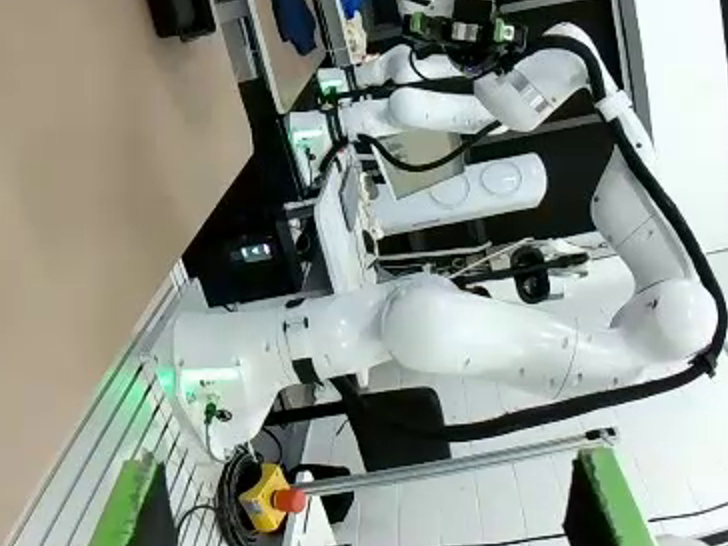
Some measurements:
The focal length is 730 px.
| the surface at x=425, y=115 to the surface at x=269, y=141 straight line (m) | 0.43 |
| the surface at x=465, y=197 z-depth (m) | 4.42 |
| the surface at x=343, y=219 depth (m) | 2.32 |
